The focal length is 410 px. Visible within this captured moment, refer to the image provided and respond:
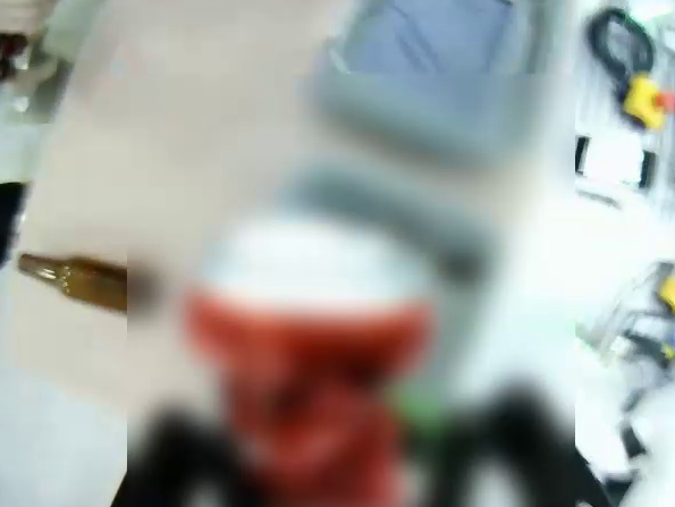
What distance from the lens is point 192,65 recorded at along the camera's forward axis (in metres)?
0.422

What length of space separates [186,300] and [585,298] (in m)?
0.615

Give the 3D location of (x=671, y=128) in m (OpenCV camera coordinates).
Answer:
(0.673, -0.257, 0.607)

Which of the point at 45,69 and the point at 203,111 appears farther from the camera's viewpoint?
the point at 45,69

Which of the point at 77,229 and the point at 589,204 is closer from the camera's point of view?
the point at 77,229

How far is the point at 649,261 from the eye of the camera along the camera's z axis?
61.5 centimetres

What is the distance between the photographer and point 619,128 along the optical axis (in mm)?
603

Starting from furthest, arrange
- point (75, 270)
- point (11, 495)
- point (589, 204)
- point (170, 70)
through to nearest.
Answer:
point (11, 495) > point (589, 204) > point (170, 70) > point (75, 270)

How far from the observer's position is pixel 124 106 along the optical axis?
419mm

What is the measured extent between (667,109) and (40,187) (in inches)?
37.86

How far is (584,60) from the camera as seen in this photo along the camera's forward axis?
0.596 metres

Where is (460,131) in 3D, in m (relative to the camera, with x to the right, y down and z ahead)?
(0.108, -0.109, 0.343)

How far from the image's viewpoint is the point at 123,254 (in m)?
0.431

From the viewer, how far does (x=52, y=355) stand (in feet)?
1.408

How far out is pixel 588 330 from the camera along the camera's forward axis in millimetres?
605

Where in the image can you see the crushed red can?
(308,352)

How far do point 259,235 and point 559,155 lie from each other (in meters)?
0.493

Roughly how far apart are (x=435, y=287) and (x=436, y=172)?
129 millimetres
